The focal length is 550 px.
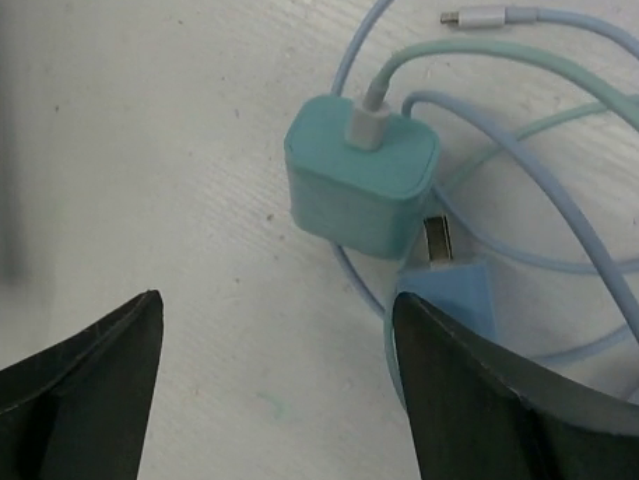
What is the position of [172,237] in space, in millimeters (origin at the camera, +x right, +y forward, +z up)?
(-64, 236, 1)

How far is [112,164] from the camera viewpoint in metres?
0.240

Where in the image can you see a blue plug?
(459, 301)

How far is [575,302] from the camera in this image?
188 millimetres

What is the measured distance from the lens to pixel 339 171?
0.155 metres

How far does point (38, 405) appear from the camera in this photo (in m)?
0.073

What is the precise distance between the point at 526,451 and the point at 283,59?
0.172 meters

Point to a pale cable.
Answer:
(580, 21)

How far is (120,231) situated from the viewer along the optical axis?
24.4 cm

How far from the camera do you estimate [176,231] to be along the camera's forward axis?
234 millimetres

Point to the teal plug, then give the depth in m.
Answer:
[361, 181], 0.155 m

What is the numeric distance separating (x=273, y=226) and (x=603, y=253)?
0.382 ft

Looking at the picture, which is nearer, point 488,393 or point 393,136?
point 488,393

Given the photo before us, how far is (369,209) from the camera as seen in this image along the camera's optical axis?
6.33 inches

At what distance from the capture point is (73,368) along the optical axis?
88 mm

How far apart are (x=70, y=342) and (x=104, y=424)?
0.017 meters

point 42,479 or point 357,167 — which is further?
point 357,167

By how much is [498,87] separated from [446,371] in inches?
4.61

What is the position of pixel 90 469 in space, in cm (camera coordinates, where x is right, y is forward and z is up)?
(-4.0, 9.2, -4.0)

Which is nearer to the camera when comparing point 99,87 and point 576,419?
point 576,419
